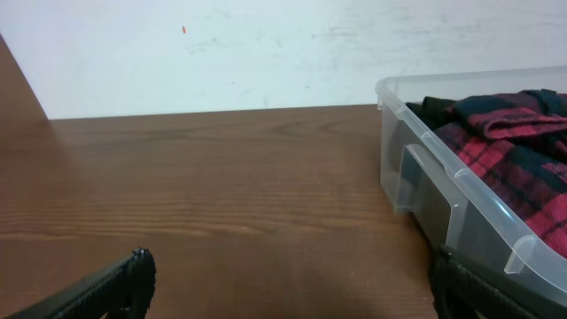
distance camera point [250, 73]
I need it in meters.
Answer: About 0.583 meters.
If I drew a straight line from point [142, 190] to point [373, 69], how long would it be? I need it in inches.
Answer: approx 18.7 inches
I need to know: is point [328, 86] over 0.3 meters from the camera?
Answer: Yep
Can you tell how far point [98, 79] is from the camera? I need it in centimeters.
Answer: 59.2 centimeters or so.
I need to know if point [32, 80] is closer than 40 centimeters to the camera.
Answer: Nope
